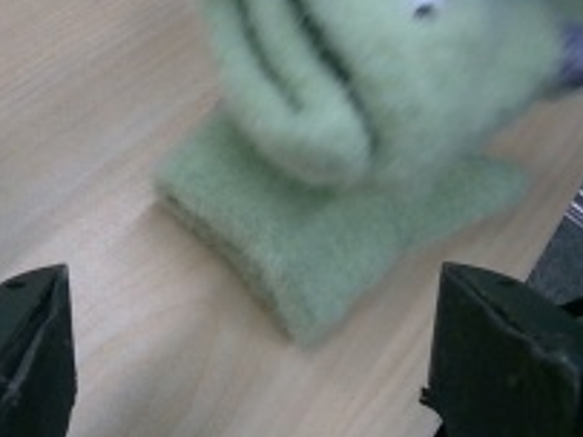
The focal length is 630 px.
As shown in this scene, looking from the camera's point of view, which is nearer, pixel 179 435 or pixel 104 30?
pixel 179 435

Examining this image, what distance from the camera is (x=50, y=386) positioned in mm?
81

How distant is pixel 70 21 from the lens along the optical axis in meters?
0.19

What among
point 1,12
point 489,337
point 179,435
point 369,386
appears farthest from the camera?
point 1,12

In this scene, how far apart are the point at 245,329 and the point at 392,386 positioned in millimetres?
40

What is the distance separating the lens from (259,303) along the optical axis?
6.31 inches

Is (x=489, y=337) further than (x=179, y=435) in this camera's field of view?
No

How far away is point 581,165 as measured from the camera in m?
0.23

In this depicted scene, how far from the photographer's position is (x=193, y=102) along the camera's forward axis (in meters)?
0.19

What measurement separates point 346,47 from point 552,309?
0.07 m

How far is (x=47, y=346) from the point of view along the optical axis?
79 millimetres

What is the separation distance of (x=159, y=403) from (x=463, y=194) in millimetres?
114

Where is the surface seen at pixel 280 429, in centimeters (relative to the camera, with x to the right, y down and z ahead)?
(-0.3, 5.0, 14.4)

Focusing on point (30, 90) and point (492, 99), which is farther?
point (30, 90)

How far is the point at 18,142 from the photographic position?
0.526 ft

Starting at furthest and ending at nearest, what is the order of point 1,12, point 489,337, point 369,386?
point 1,12 → point 369,386 → point 489,337

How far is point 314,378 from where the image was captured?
0.507 feet

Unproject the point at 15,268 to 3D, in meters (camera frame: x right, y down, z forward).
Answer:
(-0.066, 0.012, 0.142)

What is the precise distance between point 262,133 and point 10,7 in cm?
10.2

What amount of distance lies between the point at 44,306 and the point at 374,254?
0.349ft

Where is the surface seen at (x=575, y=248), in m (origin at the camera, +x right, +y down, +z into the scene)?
(0.506, 0.058, 1.199)

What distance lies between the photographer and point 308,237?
163mm
